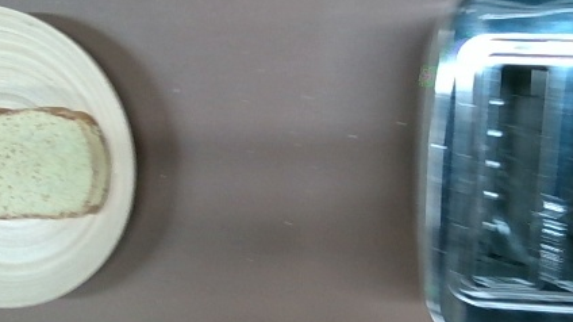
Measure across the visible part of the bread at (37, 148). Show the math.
Physical size: about 11.0 cm
Endpoints: (37, 108), (39, 216)
Size in the image = sqrt((39 - 37)^2 + (216 - 108)^2) = 108 px
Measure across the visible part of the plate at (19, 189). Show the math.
Physical size: about 29.9 cm
Endpoints: (19, 12), (19, 306)
Size in the image = 306 - 12 = 294 px
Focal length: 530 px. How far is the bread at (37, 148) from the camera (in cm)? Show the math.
Depth = focal length * physical size / size in the image = 530 * 11.0 / 108 = 54.0 cm
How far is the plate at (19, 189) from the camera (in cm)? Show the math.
Depth = focal length * physical size / size in the image = 530 * 29.9 / 294 = 53.9 cm
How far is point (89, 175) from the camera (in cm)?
51.2
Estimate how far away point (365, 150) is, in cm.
50.7
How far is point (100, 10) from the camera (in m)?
0.514
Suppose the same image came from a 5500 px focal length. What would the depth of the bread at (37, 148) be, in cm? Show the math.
Depth = focal length * physical size / size in the image = 5500 * 11.0 / 108 = 560.2 cm
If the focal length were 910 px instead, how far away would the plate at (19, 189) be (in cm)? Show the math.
Depth = focal length * physical size / size in the image = 910 * 29.9 / 294 = 92.5 cm
